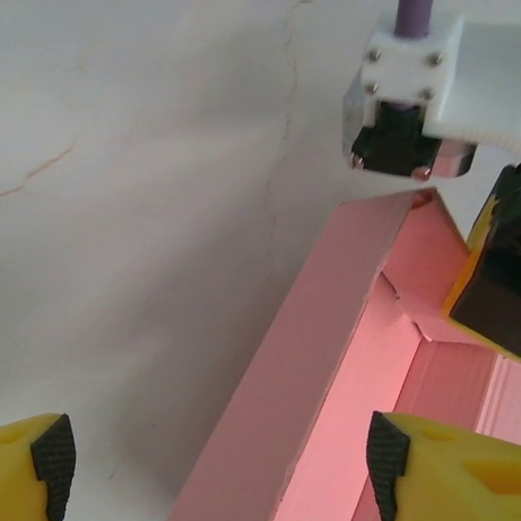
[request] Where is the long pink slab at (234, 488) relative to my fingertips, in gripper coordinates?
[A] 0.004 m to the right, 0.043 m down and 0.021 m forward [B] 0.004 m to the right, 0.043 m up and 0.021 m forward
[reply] A
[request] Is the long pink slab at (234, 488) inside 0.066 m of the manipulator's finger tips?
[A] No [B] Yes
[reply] B
